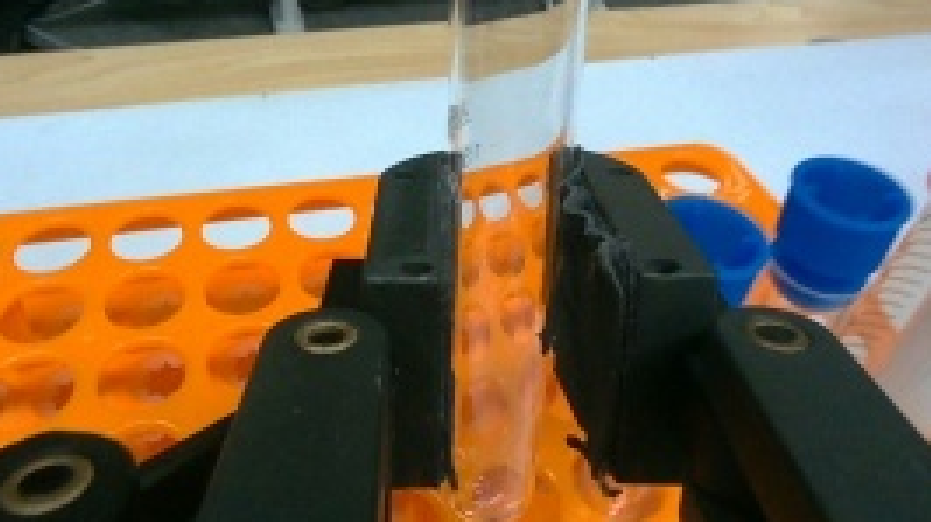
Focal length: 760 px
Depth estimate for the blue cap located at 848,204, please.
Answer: About 4.3 inches
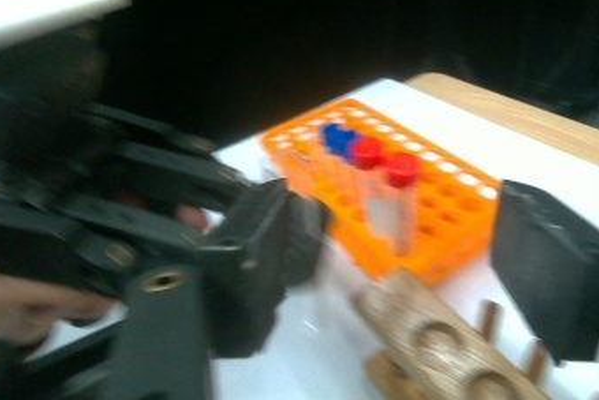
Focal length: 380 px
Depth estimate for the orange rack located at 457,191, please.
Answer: About 12.0 inches
